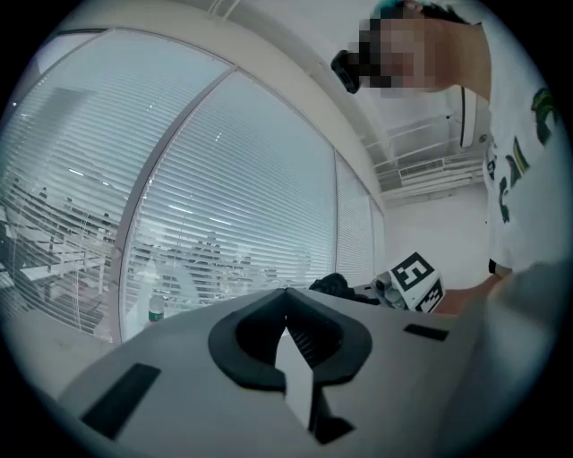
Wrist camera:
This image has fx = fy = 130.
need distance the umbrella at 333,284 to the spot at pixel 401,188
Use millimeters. 3715 millimeters.
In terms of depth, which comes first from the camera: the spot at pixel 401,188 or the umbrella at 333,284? The umbrella at 333,284.
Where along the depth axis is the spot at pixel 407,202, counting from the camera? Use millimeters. 2765 millimeters.
